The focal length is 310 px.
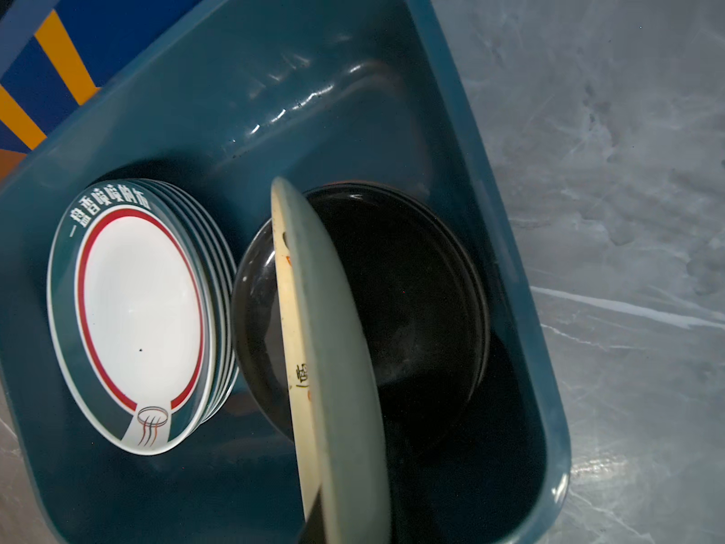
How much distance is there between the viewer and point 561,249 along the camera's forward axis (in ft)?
0.526

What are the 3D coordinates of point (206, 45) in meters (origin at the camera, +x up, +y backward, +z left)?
(0.105, -0.150, 0.077)

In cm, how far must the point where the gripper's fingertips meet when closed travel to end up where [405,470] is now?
2.5

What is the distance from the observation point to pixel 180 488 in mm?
248

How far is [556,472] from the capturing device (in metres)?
0.106

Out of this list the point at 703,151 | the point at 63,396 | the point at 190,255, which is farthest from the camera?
the point at 63,396

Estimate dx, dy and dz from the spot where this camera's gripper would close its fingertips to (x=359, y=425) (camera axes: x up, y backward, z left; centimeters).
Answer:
(1.6, 2.8, 0.2)

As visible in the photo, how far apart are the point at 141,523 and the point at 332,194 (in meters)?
0.254

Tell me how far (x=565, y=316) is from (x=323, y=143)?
6.73 inches

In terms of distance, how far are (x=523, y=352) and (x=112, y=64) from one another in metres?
0.358

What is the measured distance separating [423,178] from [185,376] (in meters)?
0.208

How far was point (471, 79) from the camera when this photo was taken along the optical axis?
167 mm

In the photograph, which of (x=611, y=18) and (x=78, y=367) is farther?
(x=78, y=367)

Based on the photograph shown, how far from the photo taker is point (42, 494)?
9.15 inches

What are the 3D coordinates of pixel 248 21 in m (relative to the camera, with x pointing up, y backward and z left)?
(0.111, -0.143, 0.053)

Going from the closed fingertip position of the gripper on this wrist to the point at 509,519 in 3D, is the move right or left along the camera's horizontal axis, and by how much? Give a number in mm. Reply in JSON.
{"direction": "right", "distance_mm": 54}

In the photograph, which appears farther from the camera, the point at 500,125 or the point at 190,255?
the point at 190,255

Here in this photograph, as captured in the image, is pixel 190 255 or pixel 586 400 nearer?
pixel 586 400

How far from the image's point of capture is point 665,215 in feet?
0.470

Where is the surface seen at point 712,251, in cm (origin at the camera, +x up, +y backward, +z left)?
(0.9, -13.9, -16.5)

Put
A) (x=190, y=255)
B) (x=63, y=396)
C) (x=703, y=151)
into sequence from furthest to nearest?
1. (x=63, y=396)
2. (x=190, y=255)
3. (x=703, y=151)

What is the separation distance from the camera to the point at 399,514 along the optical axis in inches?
2.43

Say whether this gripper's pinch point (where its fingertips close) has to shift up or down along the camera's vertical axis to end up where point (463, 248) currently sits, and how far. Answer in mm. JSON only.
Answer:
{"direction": "up", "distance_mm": 59}

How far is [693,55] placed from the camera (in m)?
0.133

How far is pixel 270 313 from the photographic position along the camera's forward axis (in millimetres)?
192

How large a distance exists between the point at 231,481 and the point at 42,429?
150 mm

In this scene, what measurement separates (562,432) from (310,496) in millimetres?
89
